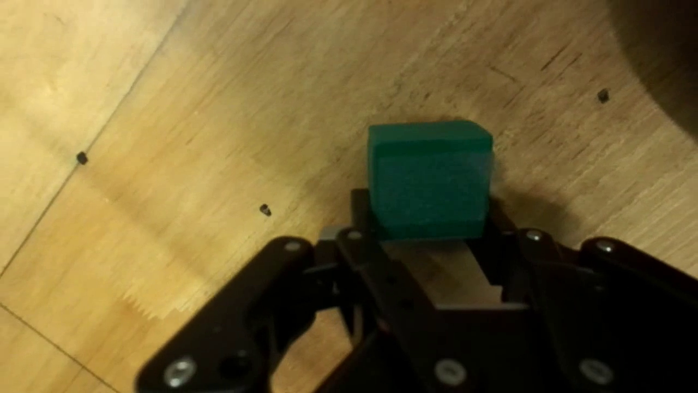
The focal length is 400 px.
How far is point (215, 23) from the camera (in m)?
0.170
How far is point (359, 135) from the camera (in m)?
0.174
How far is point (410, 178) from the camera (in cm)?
13.8
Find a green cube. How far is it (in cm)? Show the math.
Pixel: (429, 157)
Opposite edges: (369, 181), (490, 179)
Size in pixels = √((490 - 369)² + (181 - 179)²) = 121 px
Real size ≈ 4.1 cm
Depth = focal length · real size / size in pixels = 400 · 4.1 / 121 = 13.6 cm
